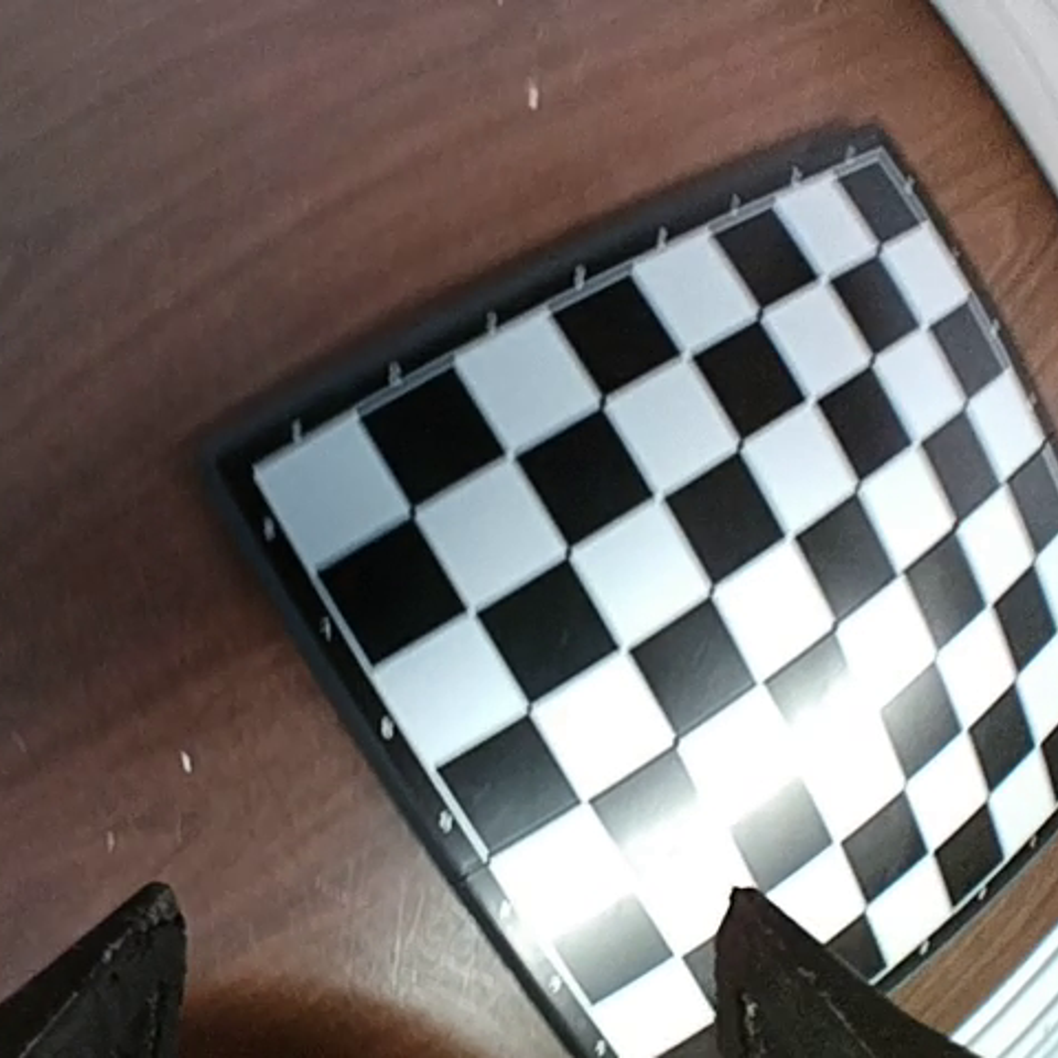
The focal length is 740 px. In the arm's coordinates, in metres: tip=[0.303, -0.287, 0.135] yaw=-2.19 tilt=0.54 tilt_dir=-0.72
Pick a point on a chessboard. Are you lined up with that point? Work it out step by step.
Chessboard: pixel (677, 560)
Where the gripper would land: (429, 785)
Gap right in the image ≈ 0.071 m
Gap up in the image ≈ 0.063 m
Image right, in the arm's axes = (cos(yaw), sin(yaw)) = (cos(-2.19), sin(-2.19)) = (-0.580, -0.814)
Image up, in the arm's axes = (-sin(yaw), cos(yaw)) = (0.814, -0.580)
Move = gap right × image right + gap up × image up = 0.071 × (-0.580, -0.814) + 0.063 × (0.814, -0.580) = (0.010, -0.094) m
Goal = tip + move = (0.303, -0.287) + (0.010, -0.094) = (0.313, -0.381) m
Length of the move = √(0.010² + (-0.094)²) = 0.095 m
Lined up (within 0.02 m)? 0.095 ≥ 0.02, so no
